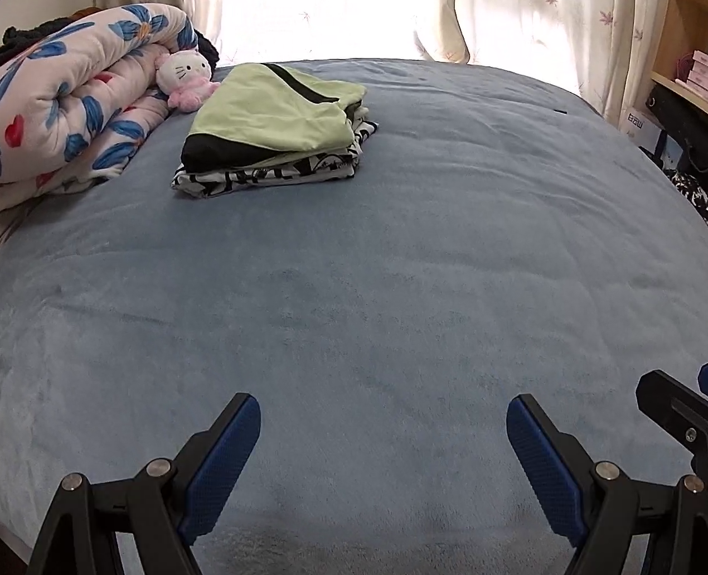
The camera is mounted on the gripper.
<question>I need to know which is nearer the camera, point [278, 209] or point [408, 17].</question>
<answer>point [278, 209]</answer>
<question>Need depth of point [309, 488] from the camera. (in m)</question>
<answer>0.220 meters</answer>
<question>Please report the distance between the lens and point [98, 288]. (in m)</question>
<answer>0.364 meters</answer>
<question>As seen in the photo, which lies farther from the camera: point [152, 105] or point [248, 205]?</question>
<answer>point [152, 105]</answer>
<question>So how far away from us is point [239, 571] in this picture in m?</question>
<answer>0.171 meters</answer>
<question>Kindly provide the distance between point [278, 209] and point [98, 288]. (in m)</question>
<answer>0.275 meters</answer>
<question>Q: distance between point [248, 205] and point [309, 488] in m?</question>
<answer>0.385 meters</answer>
